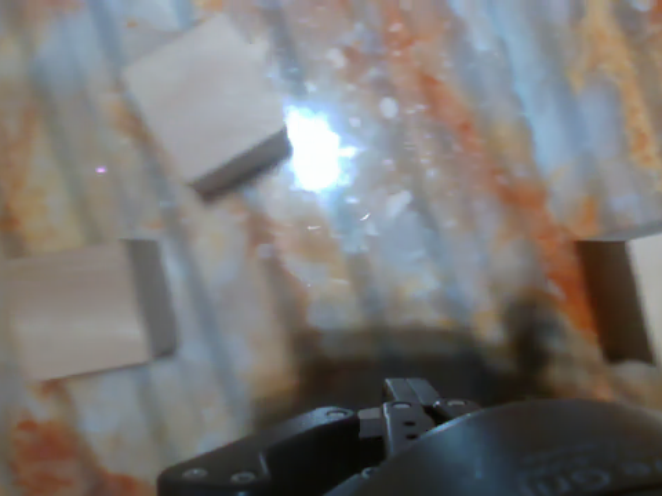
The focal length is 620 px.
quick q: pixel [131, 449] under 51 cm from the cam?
yes
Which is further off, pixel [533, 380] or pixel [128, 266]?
pixel [533, 380]
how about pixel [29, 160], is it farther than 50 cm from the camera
no
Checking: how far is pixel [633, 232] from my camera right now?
roughly 32.6 cm
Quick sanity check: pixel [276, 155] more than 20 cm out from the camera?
yes
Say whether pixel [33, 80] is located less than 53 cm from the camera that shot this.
yes
